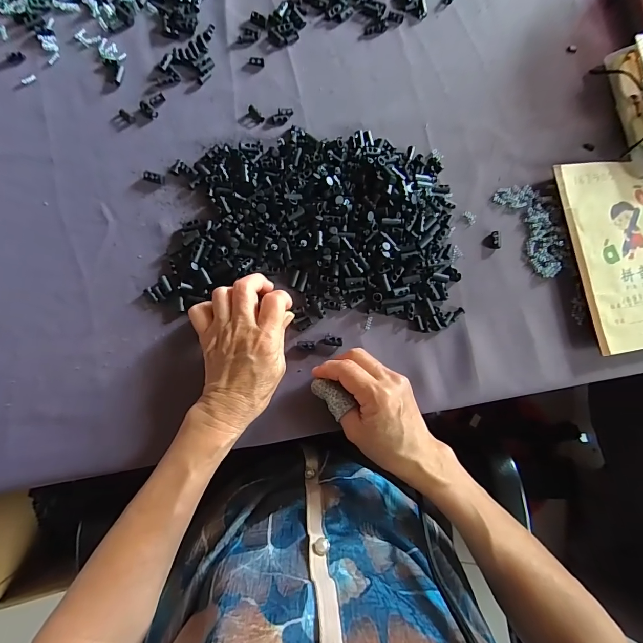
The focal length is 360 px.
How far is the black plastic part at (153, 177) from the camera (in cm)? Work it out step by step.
Endpoints: (142, 175), (164, 180)
Physical span ≈ 2.3 cm
Span in the image = sqrt((164 - 142)^2 + (180 - 175)^2) = 23 px
Distance = focal length * physical span / span in the image = 360 * 2.3 / 23 = 36.0 cm
